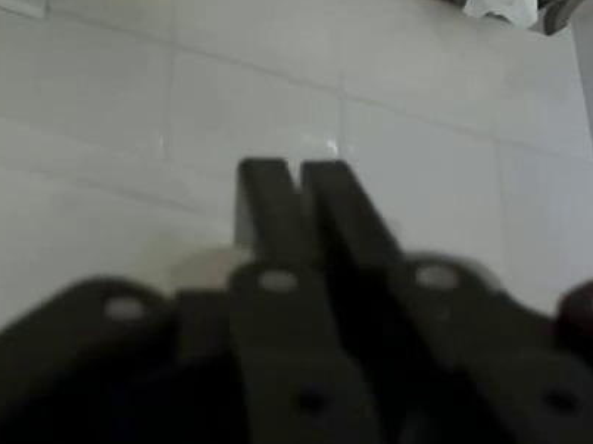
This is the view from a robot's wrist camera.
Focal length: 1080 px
Question: Can you tell if pixel (x=187, y=305) is more than 6 cm away from the camera? (yes/no)
Answer: Yes.

Question: How far from the camera would you say pixel (x=199, y=131) is?
Answer: 61.0 cm.

Question: I want to know how far pixel (x=570, y=130) is from the camera.
Answer: 76.1 cm.

Question: nearer the camera? pixel (x=61, y=240) or pixel (x=476, y=158)
Answer: Pixel (x=61, y=240).

Question: Pixel (x=400, y=33) is how far from the camera?
Answer: 71.8 cm.

Question: How far into the scene is pixel (x=492, y=237), counting from the camera?
Answer: 69.3 cm.

